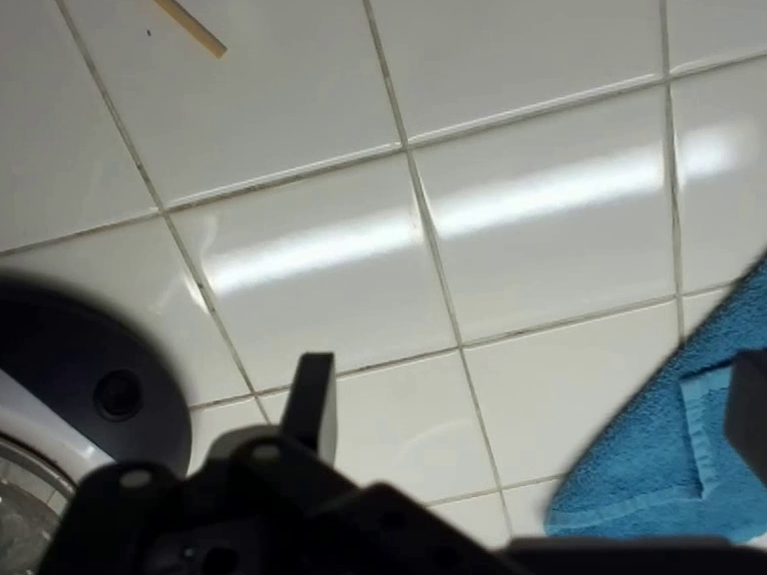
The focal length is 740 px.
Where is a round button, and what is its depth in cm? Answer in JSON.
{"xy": [118, 395], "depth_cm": 34.7}
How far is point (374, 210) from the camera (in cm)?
33.0
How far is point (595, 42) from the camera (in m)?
0.289
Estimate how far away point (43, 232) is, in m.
0.330
